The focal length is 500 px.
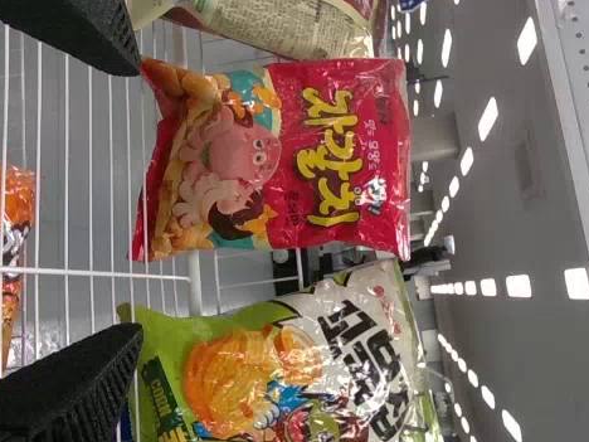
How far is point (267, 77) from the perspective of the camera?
0.413 m

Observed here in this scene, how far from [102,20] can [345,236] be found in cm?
30.1

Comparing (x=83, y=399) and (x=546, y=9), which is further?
(x=546, y=9)

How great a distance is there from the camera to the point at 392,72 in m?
0.437

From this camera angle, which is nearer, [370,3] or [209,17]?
[209,17]

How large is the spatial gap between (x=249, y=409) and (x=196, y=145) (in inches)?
7.62

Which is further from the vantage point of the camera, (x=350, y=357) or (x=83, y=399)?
(x=350, y=357)

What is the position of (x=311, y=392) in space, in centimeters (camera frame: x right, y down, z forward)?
(1.3, 12.4, 36.4)

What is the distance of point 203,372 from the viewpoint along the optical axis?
34.4cm

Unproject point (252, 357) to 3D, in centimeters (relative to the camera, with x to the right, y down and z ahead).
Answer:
(-2.9, 9.5, 35.4)

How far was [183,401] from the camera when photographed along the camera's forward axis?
0.339m

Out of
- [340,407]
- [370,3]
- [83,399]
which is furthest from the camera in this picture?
[370,3]

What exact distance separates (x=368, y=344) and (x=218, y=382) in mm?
119

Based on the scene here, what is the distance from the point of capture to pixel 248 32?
0.417 m

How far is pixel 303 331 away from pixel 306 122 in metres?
0.164

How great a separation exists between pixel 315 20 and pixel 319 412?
1.066 ft

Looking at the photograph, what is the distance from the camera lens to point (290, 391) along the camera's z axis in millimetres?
359

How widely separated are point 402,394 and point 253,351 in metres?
0.126

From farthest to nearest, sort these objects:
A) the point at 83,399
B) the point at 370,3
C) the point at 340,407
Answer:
the point at 370,3 → the point at 340,407 → the point at 83,399

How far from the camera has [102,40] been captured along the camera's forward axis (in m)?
0.137

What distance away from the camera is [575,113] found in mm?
401

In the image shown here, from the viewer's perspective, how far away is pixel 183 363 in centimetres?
34.7

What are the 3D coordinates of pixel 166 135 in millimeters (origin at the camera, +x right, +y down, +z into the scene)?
(-101, -69, 403)
